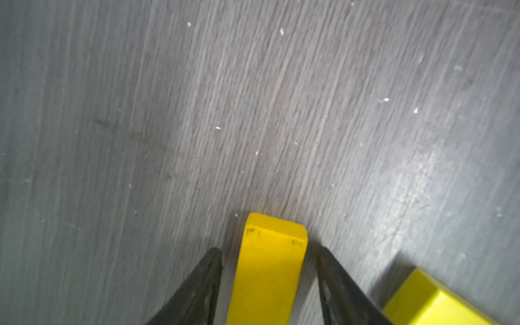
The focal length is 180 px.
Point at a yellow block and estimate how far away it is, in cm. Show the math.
Position in the image: (273, 247)
Edges: (237, 267), (298, 281)
Apparent size = √((298 − 237)² + (281 − 267)²) = 63 px
True size ≈ 2.7 cm
Distance = focal length × true size ÷ apparent size = 180 × 2.7 ÷ 63 = 7.7 cm
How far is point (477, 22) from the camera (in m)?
0.077
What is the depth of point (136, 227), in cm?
10.0
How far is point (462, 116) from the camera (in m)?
0.080
